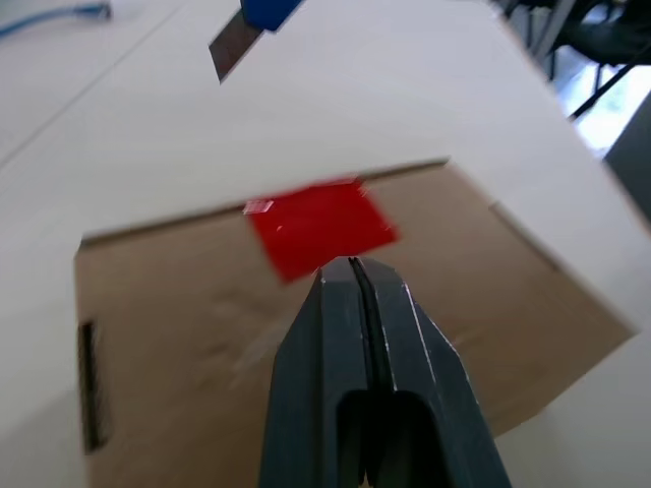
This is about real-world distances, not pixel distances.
What's the distance between the spot at (502, 248) and the spot at (269, 241)? Answer: Around 0.079 m.
Camera distance of the spot at (502, 248)? Answer: Around 0.136 m.
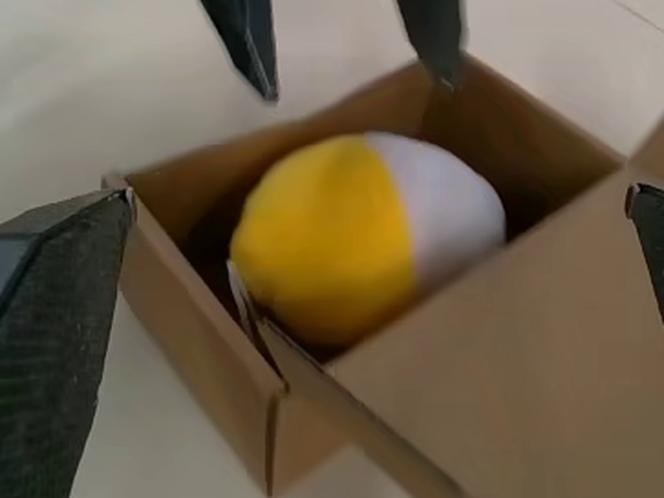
What's the distance between the spot at (631, 211) and the spot at (304, 194)? Answer: Around 0.123 m.
Camera distance of the spot at (364, 180)? Answer: Around 0.217 m.
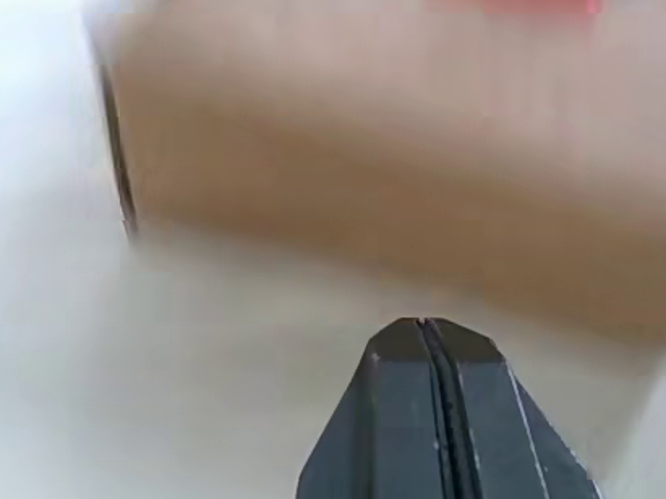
What's the distance between the spot at (525, 21) and the spot at (381, 454)? Answer: Around 0.127 m.
Camera distance of the spot at (381, 454)? Answer: Around 0.060 m.
